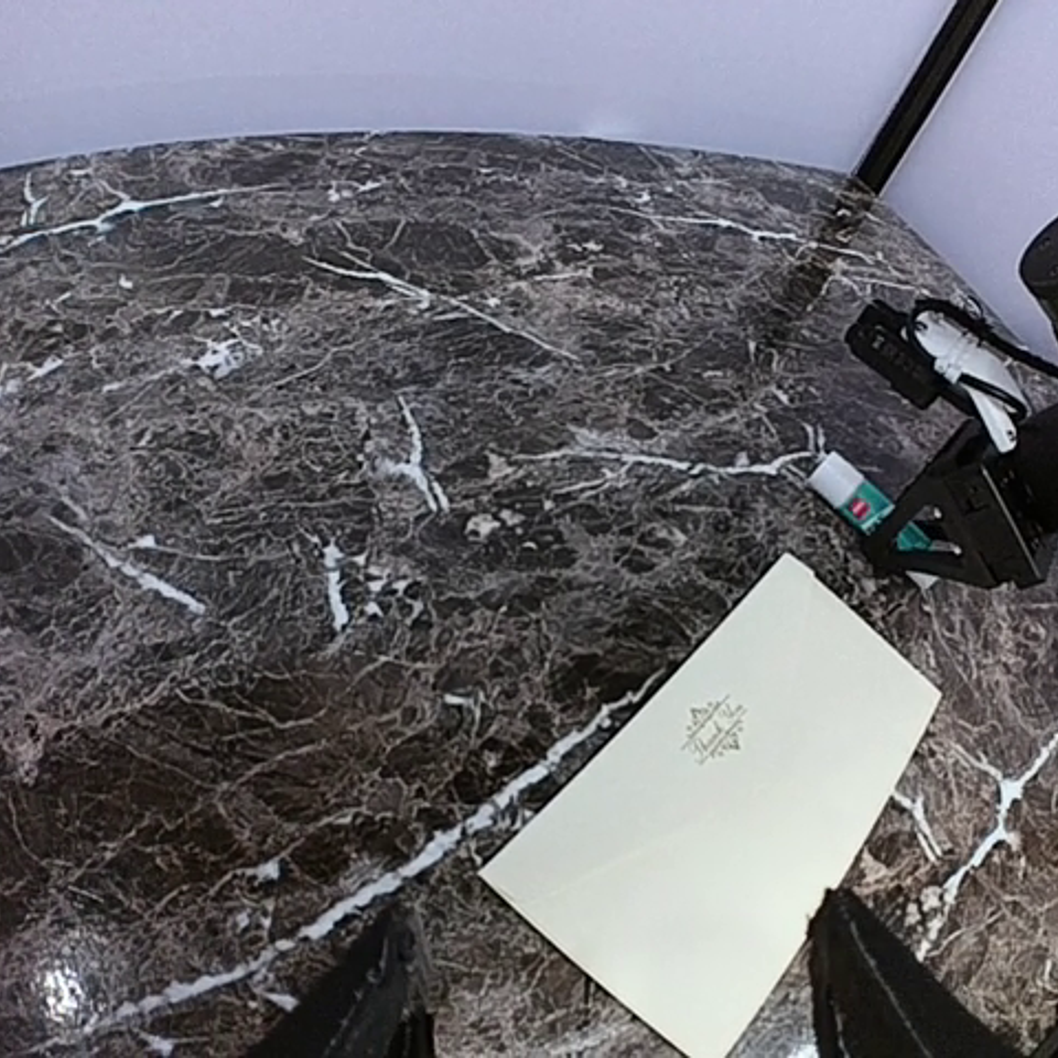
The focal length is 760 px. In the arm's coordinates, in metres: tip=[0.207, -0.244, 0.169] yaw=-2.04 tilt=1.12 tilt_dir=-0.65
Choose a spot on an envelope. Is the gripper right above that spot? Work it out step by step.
Envelope: at (684, 858)
Where the gripper would land: (453, 992)
Error right in the picture ≈ 0.082 m
Error up in the picture ≈ 0.053 m
Picture right, in the arm's axes = (cos(yaw), sin(yaw)) = (cos(-2.04), sin(-2.04)) = (-0.452, -0.892)
Picture up, in the arm's axes = (-sin(yaw), cos(yaw)) = (0.892, -0.452)
Move = error right · picture right + error up · picture up = 0.082 · (-0.452, -0.892) + 0.053 · (0.892, -0.452) = (0.010, -0.097) m
New position = tip + move = (0.207, -0.244) + (0.010, -0.097) = (0.217, -0.341) m
Distance to move = √(0.010² + (-0.097)²) = 0.098 m
Lined up (within 0.02 m)? 0.098 ≥ 0.02, so no
